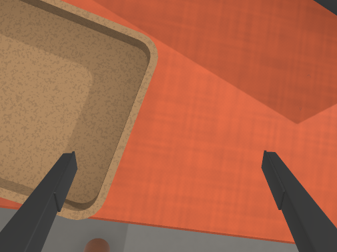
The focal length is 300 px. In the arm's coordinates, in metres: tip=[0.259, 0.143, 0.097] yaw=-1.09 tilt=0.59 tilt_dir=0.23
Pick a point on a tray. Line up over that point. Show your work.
Tray: pixel (34, 93)
Going straight down, the gripper lands at: (156, 150)
Offset right in the image ≈ -0.082 m
Offset up in the image ≈ 0.039 m
Image right, in the arm's axes = (cos(yaw), sin(yaw)) = (cos(-1.09), sin(-1.09)) = (0.462, -0.887)
Image up, in the arm's axes = (-sin(yaw), cos(yaw)) = (0.887, 0.462)
Move = offset right × image right + offset up × image up = -0.082 × (0.462, -0.887) + 0.039 × (0.887, 0.462) = (-0.003, 0.091) m
Target = tip + move = (0.259, 0.143) + (-0.003, 0.091) = (0.256, 0.234) m
Distance to move = √((-0.003)² + 0.091²) = 0.091 m
Lined up to begin with (within 0.02 m)? 0.091 ≥ 0.02, so no
